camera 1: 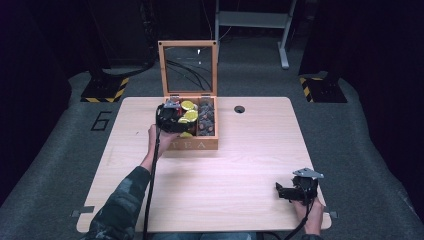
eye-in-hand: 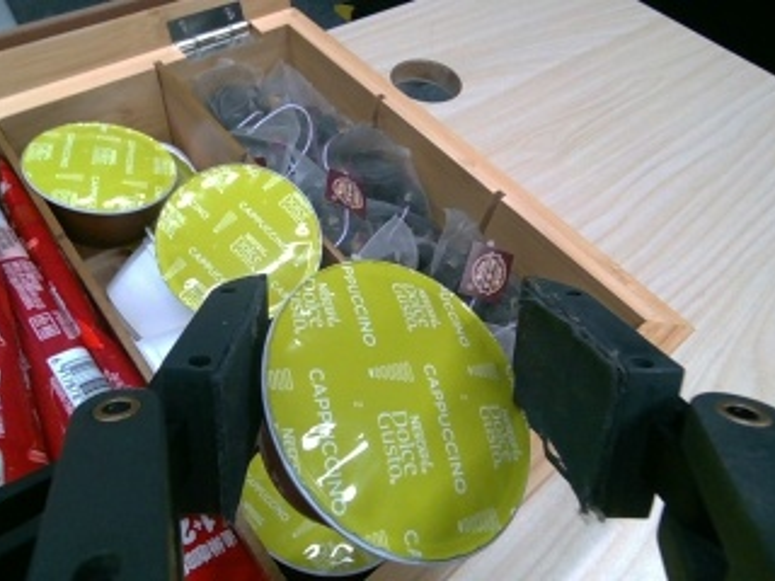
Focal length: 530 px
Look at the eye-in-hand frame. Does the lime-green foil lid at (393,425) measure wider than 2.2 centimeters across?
yes
